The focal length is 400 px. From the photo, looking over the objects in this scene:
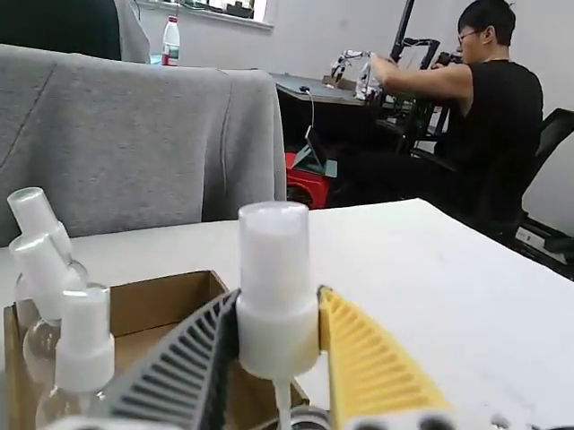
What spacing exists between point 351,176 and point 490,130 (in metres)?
0.691

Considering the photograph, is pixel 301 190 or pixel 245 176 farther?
pixel 301 190

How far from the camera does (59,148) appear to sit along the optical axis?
0.435m

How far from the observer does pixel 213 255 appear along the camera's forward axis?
1.603 ft

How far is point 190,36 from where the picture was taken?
229.7 centimetres

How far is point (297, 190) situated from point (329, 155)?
0.344m

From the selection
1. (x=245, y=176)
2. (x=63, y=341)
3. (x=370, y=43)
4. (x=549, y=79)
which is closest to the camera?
(x=63, y=341)

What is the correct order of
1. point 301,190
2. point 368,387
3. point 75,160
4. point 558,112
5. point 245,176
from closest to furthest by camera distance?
point 368,387 → point 75,160 → point 245,176 → point 558,112 → point 301,190

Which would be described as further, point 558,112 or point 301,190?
point 301,190

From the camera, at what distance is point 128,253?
465mm

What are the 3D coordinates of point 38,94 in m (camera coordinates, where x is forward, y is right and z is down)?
(0.407, -0.250, -0.122)

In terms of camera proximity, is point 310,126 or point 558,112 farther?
point 310,126

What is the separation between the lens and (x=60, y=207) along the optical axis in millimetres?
462

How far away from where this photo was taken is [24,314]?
9.91 inches

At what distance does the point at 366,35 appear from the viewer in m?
2.730

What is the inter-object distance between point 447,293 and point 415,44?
197.7 cm

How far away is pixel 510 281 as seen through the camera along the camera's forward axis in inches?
21.46

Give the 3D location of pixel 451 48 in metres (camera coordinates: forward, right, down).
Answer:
(2.953, 1.189, -1.213)

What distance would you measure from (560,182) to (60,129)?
2.807 meters

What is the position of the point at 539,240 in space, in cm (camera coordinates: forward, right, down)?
(256.7, 158.9, 15.7)

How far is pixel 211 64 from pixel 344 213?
203.5cm

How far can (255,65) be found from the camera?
252.2 centimetres

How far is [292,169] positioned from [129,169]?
1521 mm
